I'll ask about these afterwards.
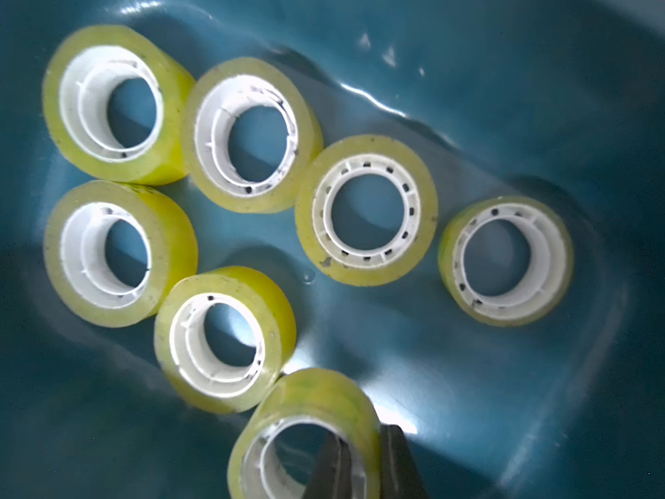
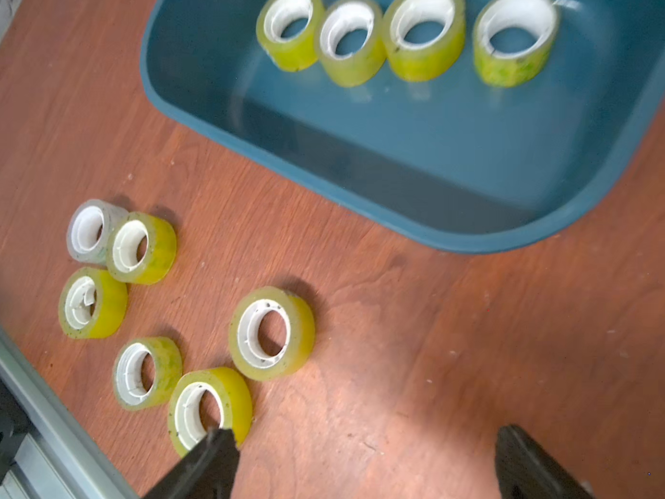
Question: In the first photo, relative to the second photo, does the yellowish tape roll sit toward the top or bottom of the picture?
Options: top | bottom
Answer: top

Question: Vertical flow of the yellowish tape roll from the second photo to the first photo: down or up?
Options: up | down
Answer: up

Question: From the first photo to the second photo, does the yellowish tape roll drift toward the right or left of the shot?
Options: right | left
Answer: left

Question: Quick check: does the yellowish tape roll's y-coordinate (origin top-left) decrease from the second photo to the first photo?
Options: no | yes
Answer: yes

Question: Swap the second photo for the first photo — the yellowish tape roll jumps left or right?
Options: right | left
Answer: right

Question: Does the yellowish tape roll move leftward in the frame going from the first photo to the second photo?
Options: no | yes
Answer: yes

